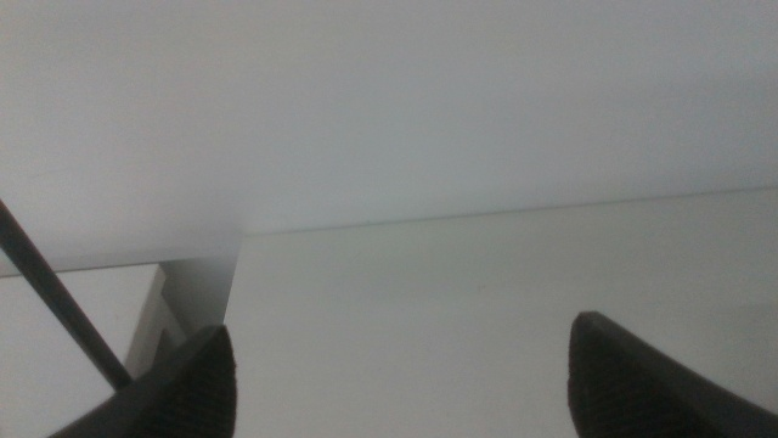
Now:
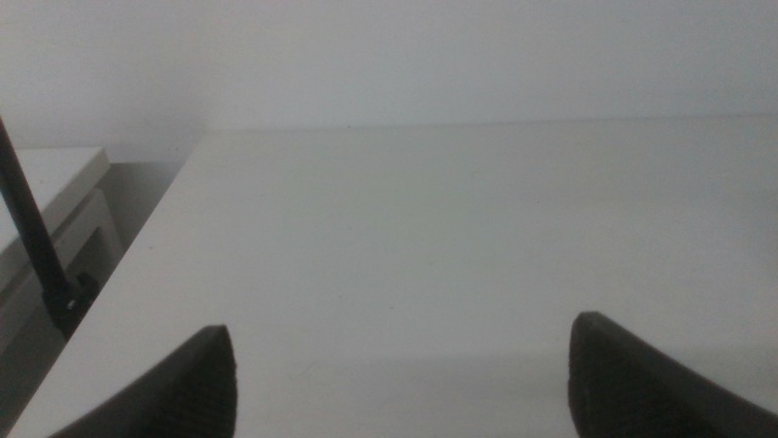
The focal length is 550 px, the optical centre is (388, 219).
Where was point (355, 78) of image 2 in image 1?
[374, 186]
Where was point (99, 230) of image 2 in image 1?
[165, 331]
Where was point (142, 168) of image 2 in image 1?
[192, 265]
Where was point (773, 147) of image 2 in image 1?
[756, 235]
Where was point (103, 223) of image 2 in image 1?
[168, 323]
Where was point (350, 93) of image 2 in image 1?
[371, 197]
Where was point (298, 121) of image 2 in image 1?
[325, 220]
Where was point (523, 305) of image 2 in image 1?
out of view
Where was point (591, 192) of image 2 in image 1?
hidden
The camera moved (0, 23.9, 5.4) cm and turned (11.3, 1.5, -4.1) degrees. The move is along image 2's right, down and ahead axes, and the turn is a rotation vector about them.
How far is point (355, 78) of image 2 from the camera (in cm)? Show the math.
In image 1: (374, 186)
Lens distortion: small
Corrected for the turn = (374, 186) rotated by (-11.3, -1.5, 4.1) degrees = (358, 293)
Parallax in y = 293 - 78 = 215 px
Pixels from centre = 293 - 219 = 74 px
Depth = (focal length · move down - pixels from centre · move ahead) / parallax = (550 · 23.9 - 74 · 5.4) / 215 = (13145 - 399.6) / 215 = 12745.4 / 215 = 59.3 cm
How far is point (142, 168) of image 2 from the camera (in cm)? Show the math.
In image 1: (192, 265)
Lens distortion: small
Corrected for the turn = (192, 265) rotated by (-11.3, -1.5, 4.1) degrees = (162, 363)
Parallax in y = 363 - 168 = 195 px
Pixels from centre = 363 - 219 = 144 px
Depth = (focal length · move down - pixels from centre · move ahead) / parallax = (550 · 23.9 - 144 · 5.4) / 195 = (13145 - 777.6) / 195 = 12367.4 / 195 = 63.4 cm
